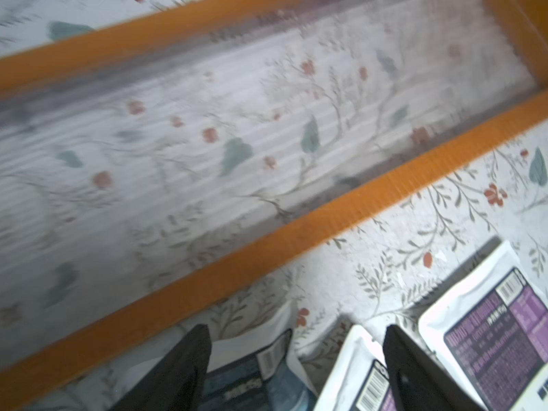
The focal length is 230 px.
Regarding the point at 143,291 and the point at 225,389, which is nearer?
the point at 225,389

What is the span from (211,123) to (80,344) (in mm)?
143

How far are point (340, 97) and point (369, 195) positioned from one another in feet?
0.282

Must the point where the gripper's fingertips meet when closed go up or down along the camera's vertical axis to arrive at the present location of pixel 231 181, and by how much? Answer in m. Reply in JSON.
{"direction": "up", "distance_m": 0.067}

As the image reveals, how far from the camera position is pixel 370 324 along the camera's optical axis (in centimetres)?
15.1

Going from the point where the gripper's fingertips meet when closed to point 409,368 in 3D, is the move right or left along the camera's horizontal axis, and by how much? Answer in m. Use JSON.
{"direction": "right", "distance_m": 0.035}

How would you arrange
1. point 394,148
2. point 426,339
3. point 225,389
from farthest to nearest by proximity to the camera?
point 394,148 → point 426,339 → point 225,389

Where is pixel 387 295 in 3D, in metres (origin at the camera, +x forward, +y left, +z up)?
(0.155, -0.080, -0.059)

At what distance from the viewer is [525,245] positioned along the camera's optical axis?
161 millimetres

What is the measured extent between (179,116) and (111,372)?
160mm

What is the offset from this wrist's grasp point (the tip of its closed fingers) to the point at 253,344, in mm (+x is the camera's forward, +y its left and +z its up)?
(24, 19, -16)

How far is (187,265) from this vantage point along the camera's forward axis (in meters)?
0.158

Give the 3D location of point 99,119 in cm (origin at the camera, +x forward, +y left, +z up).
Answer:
(17.7, 12.4, 5.8)

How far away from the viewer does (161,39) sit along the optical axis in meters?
0.186

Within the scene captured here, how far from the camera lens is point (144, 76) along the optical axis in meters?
0.184

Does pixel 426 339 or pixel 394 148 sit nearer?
pixel 426 339

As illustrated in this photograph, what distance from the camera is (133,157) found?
172mm

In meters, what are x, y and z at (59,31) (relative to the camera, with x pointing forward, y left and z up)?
(0.190, 0.162, 0.124)

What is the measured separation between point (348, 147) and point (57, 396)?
9.23 inches

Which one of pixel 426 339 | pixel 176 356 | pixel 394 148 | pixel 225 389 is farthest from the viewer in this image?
pixel 394 148

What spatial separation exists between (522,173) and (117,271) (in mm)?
313

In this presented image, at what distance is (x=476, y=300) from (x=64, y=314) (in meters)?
0.270

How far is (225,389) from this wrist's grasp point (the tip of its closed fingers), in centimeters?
5.1

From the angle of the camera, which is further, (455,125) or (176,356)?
(455,125)

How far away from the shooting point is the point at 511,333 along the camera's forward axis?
148 millimetres

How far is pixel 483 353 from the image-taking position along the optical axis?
0.146 m

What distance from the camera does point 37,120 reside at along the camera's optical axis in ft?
0.578
